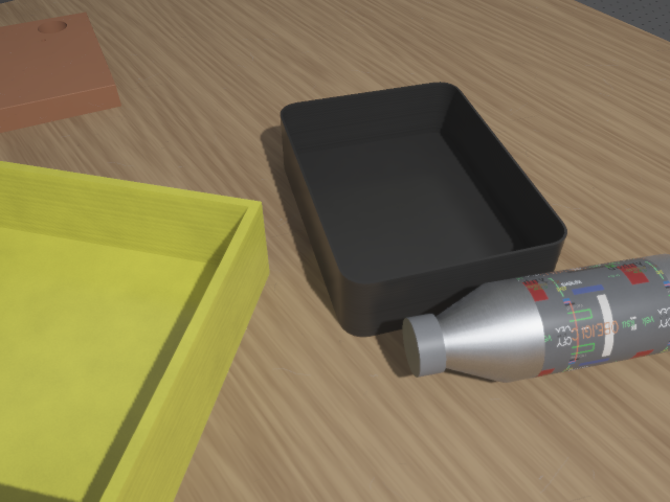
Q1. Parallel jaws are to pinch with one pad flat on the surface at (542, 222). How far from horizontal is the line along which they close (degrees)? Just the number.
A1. 0

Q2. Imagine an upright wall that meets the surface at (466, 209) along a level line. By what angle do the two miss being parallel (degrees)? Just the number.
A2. 90

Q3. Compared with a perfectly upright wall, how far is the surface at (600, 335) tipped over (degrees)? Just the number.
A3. 32

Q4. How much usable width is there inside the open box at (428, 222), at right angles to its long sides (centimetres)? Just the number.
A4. 13

